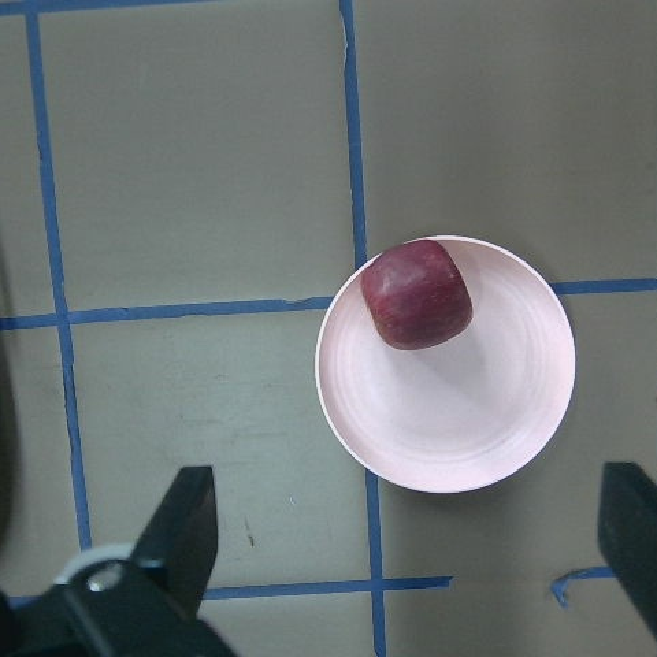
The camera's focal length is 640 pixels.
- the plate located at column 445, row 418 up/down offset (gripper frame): Down by 10.7 cm
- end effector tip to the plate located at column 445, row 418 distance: 36.0 cm
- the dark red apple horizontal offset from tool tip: Right by 1.8 cm
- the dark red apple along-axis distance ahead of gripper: 27.5 cm
